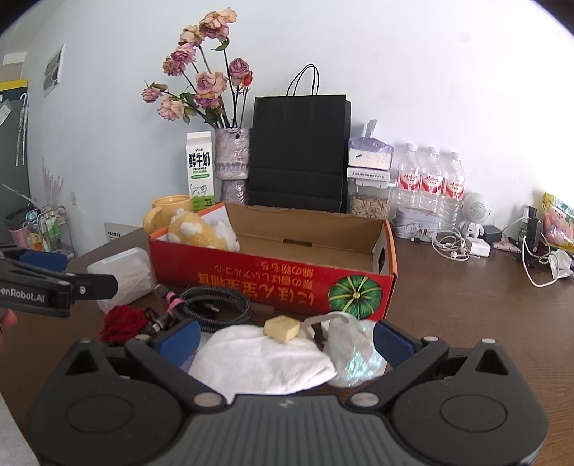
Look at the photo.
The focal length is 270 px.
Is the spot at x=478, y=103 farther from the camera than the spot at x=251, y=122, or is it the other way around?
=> The spot at x=251, y=122.
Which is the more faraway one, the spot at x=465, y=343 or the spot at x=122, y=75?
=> The spot at x=122, y=75.
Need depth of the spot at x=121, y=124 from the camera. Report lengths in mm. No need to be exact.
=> 926 millimetres.
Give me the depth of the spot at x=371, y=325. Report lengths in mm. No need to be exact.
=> 210 millimetres.
